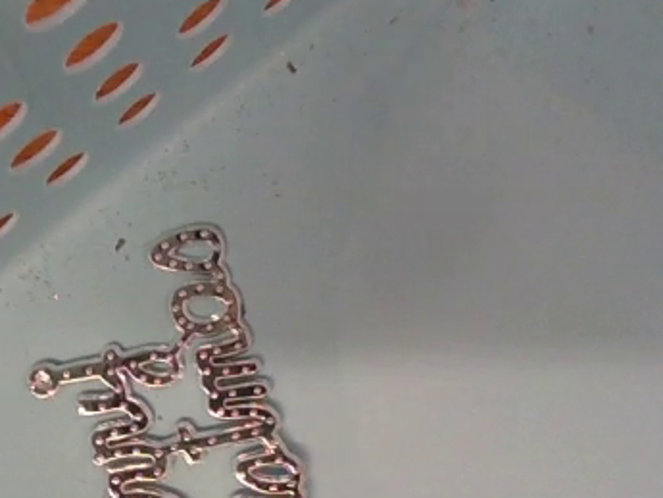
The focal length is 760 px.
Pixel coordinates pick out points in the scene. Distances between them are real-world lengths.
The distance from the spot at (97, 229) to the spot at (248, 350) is 37 mm.
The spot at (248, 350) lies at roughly 146 mm from the camera.
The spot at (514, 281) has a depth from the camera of 149 mm.
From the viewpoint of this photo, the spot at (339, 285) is 146 mm away.
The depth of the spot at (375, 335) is 146 mm.
